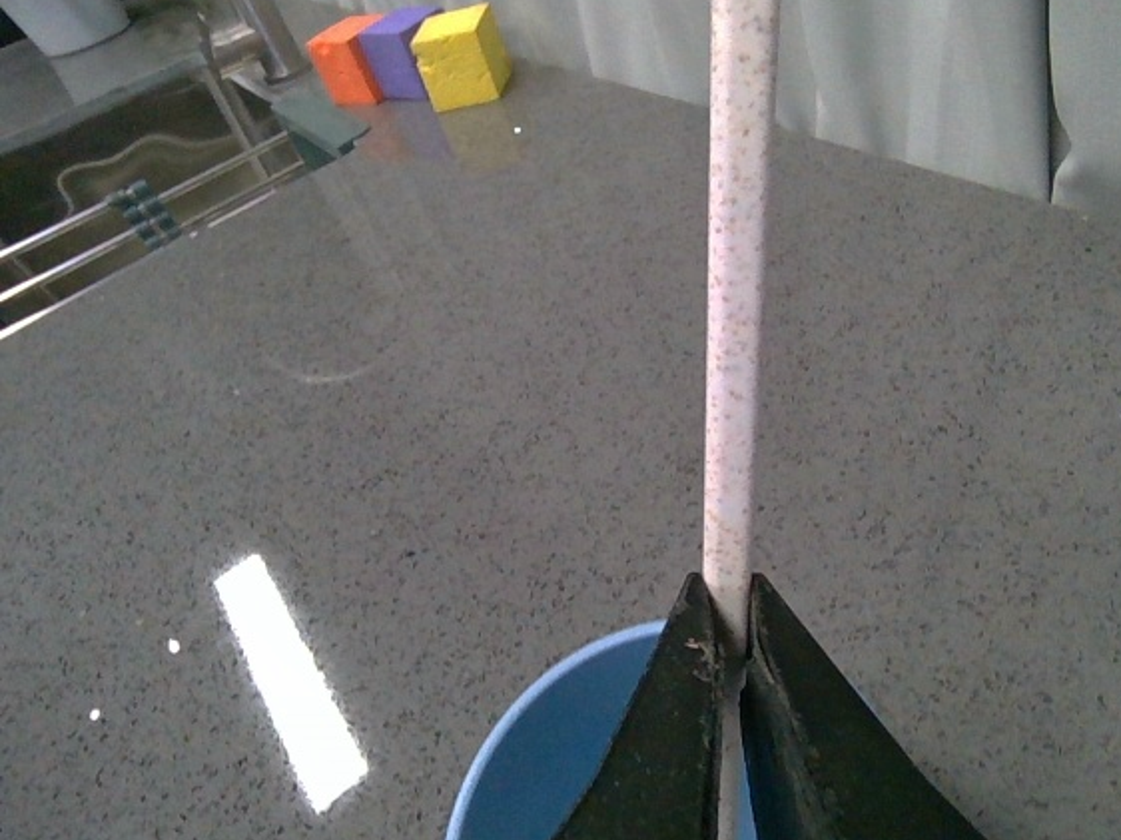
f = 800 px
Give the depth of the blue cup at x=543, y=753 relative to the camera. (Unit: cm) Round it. 15 centimetres
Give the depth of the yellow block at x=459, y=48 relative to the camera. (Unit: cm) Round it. 68 centimetres
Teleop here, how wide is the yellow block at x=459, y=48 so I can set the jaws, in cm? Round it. 7 centimetres
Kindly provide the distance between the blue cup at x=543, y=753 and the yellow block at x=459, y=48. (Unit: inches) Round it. 26 inches
